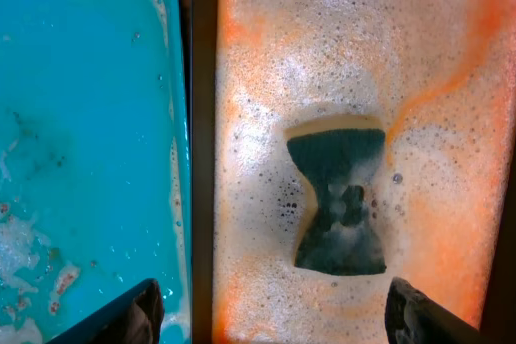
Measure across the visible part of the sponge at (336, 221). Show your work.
Real size ~ 8.5 cm
Endpoints: (335, 129), (337, 274)
Size in the image = sqrt((337 - 335)**2 + (274 - 129)**2) = 145 px
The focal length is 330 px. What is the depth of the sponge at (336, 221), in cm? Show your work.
Distance = focal length * real size / size in the image = 330 * 8.5 / 145 = 19.3 cm
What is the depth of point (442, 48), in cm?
18.1
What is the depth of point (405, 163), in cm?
19.4
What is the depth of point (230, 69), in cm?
19.0
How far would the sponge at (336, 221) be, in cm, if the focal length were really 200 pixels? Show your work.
Distance = focal length * real size / size in the image = 200 * 8.5 / 145 = 11.7 cm
